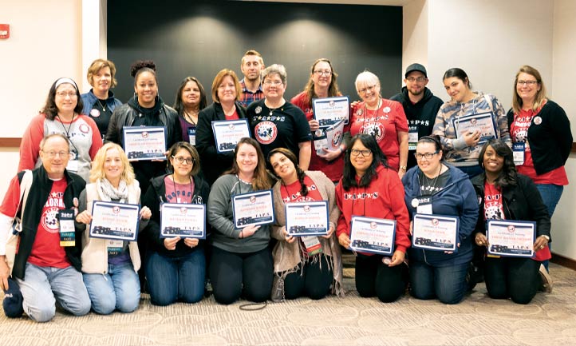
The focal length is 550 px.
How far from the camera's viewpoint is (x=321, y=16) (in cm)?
626

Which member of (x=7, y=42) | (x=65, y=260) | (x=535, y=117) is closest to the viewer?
(x=65, y=260)

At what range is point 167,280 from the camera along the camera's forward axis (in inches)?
155

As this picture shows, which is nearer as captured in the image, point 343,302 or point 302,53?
point 343,302

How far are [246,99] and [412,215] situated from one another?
1890mm

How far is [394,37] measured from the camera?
6.36m

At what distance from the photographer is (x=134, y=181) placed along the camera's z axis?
12.8 ft

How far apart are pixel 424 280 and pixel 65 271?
2.55 m

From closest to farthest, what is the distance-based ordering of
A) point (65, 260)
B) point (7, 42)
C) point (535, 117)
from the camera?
point (65, 260) < point (535, 117) < point (7, 42)

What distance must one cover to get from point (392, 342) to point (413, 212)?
45.3 inches

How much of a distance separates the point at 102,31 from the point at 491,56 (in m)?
4.07

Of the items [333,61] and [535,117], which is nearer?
[535,117]

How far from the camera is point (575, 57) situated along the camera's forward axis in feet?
18.0

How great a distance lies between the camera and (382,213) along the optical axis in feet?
13.4

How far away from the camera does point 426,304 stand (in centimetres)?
398

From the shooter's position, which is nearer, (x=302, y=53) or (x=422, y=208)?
(x=422, y=208)

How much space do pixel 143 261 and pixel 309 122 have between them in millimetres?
1743

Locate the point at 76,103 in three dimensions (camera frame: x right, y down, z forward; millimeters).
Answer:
(-1557, -510, 4047)

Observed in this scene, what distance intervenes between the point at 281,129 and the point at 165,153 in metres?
0.92

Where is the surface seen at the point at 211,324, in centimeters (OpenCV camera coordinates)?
(-49, 96, 349)

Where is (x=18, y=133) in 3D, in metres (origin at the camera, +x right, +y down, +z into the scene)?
(-2.68, -0.40, 5.49)

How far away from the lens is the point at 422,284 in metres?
4.11

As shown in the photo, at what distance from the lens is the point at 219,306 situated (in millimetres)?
3926
